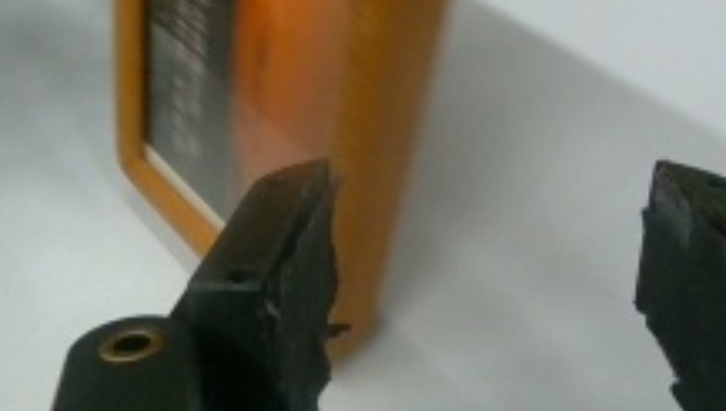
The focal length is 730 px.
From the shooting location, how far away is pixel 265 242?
3.29 inches

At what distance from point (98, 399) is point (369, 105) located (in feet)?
0.35

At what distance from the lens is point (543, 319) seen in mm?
218

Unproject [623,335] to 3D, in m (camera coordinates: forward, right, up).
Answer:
(0.210, 0.077, -0.038)

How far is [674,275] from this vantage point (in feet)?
0.30

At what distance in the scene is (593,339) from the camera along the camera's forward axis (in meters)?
0.21

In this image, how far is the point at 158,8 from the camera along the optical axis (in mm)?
222

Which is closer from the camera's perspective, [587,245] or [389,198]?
[389,198]

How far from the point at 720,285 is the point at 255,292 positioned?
0.05 m

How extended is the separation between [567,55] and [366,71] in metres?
0.15

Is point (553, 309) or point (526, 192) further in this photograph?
point (526, 192)

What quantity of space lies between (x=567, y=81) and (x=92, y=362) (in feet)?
0.77

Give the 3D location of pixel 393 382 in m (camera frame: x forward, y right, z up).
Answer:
(0.217, 0.009, -0.053)

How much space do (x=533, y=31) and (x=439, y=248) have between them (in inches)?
4.28

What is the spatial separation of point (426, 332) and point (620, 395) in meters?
0.06

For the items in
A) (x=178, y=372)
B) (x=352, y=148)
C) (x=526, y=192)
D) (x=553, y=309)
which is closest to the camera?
(x=178, y=372)

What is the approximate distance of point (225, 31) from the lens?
0.20m

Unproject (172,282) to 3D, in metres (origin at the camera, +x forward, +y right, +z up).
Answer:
(0.256, -0.065, -0.026)

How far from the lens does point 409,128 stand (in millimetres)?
173

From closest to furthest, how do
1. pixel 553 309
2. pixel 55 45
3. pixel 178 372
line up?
pixel 178 372
pixel 553 309
pixel 55 45

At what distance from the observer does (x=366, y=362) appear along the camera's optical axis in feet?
0.73

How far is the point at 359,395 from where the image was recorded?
0.22 m

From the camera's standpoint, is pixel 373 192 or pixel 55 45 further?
pixel 55 45
